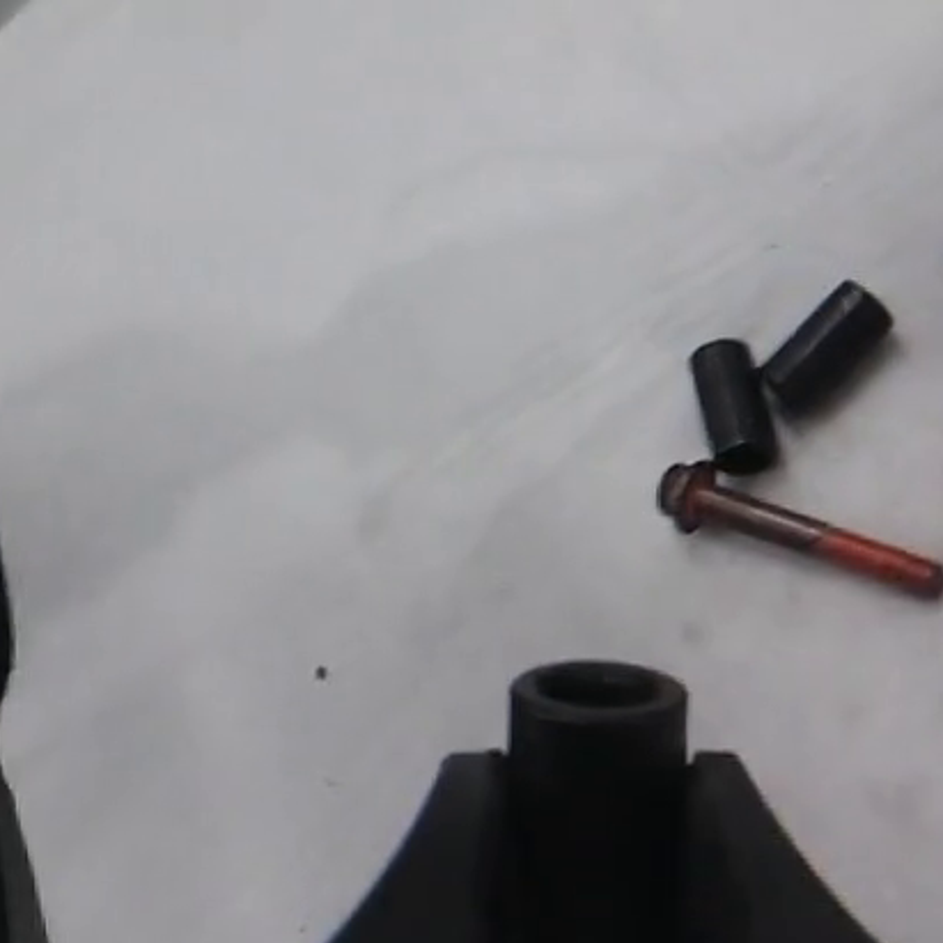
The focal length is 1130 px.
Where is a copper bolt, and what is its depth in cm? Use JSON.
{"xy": [691, 494], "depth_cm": 28.6}
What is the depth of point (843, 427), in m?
0.289
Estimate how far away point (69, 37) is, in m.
0.520
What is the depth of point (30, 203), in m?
0.487
